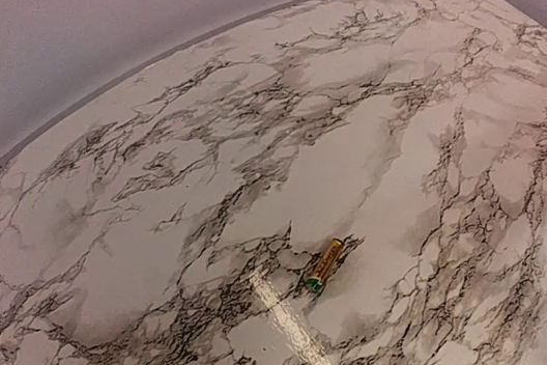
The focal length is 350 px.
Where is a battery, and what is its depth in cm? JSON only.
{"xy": [326, 261], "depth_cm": 25.1}
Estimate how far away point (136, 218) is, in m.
0.28
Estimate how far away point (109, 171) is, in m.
0.30
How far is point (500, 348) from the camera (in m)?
0.23
